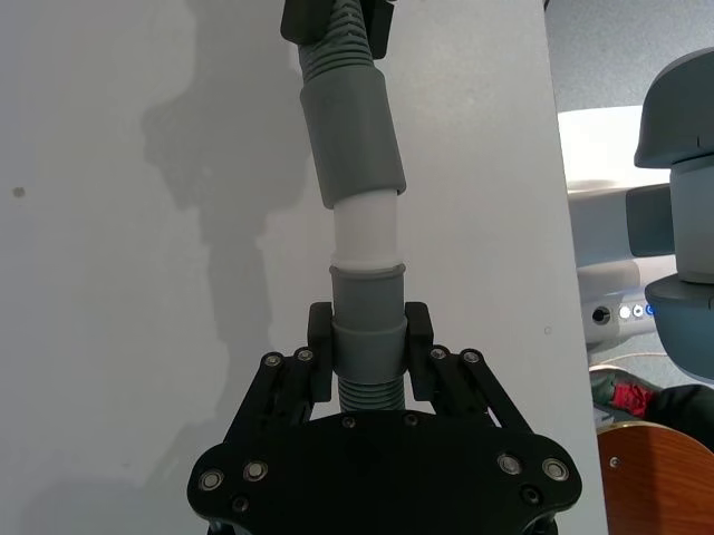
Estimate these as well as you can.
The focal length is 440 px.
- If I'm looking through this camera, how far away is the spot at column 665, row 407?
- 95.5cm
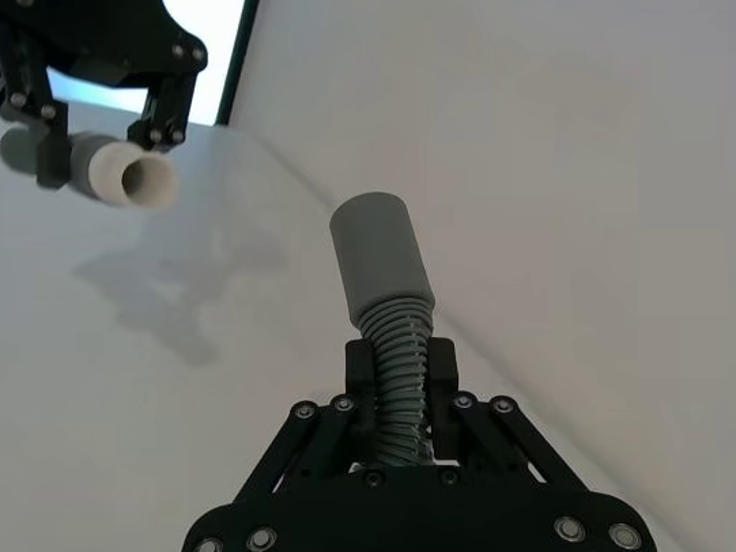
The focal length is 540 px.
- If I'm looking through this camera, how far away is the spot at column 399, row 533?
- 11.0cm
